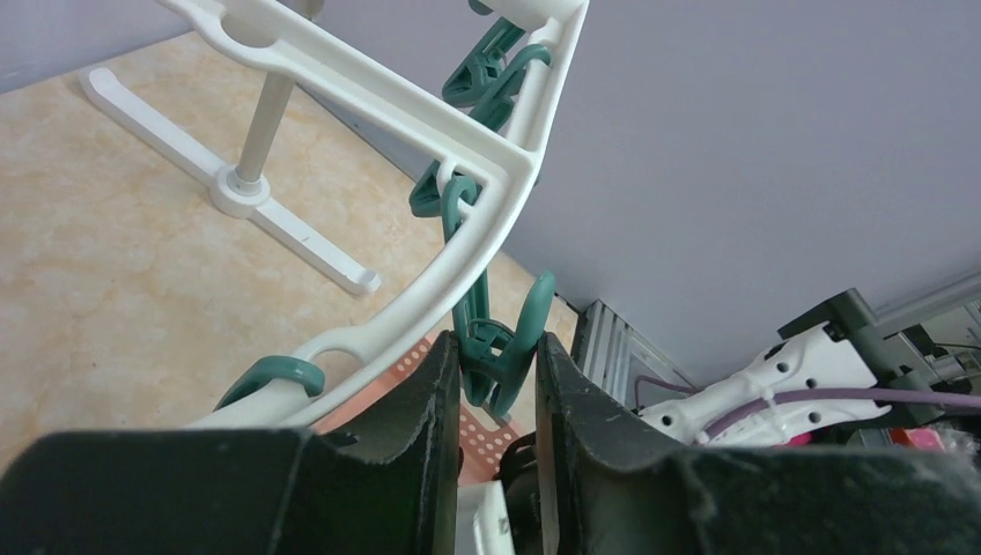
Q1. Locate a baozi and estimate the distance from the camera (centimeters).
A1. no baozi visible

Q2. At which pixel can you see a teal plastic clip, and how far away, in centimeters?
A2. <514, 343>, 13 cm

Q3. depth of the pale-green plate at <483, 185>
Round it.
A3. can't see any pale-green plate

